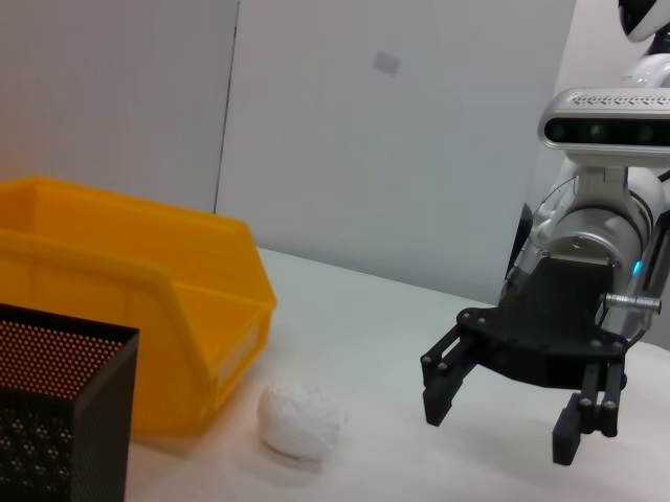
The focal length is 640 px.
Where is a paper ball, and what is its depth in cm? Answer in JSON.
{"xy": [299, 417], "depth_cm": 42.2}
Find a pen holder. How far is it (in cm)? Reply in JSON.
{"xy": [51, 417], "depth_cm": 25.0}
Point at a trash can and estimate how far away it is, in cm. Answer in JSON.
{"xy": [136, 303], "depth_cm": 38.5}
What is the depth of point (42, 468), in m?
0.258
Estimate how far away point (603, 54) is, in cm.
229.0
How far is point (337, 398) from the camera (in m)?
0.507
